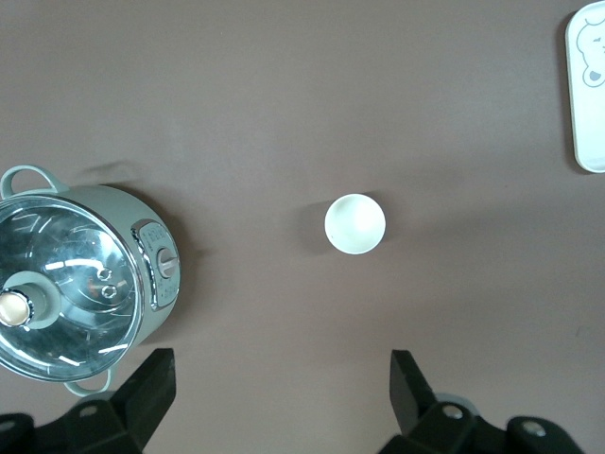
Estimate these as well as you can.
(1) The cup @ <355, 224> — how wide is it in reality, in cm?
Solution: 7.6 centimeters
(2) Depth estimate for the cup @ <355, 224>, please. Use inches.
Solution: 18.4 inches
